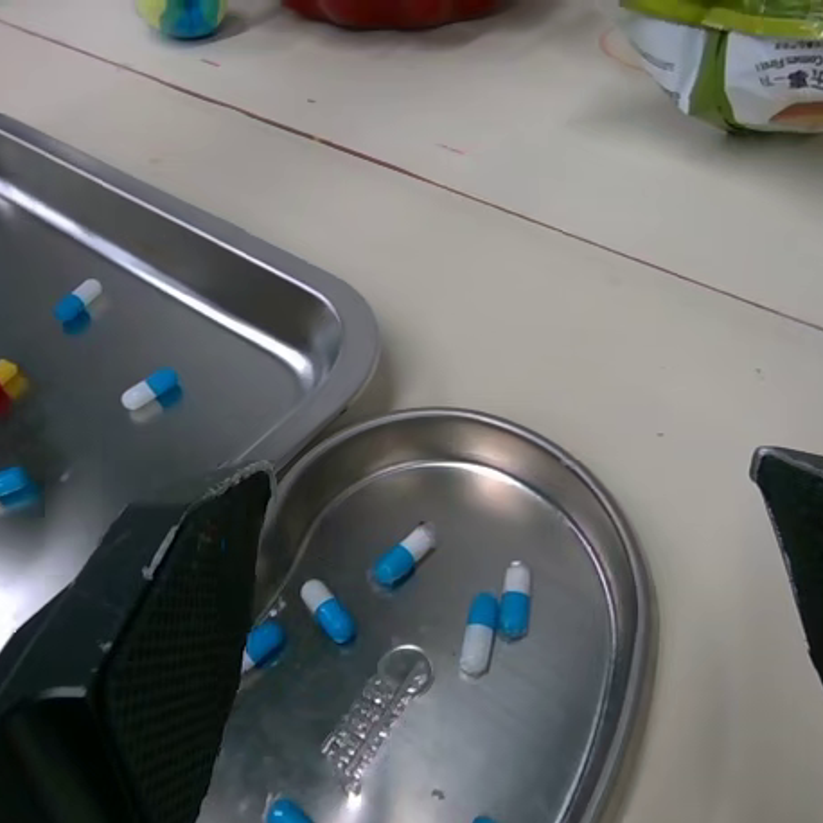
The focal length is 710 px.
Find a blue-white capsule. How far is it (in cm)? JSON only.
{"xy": [486, 610], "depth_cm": 18.9}
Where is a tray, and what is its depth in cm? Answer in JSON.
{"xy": [516, 744], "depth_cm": 16.9}
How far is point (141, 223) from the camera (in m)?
0.29
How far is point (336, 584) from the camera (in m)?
0.20
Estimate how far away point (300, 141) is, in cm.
35.8
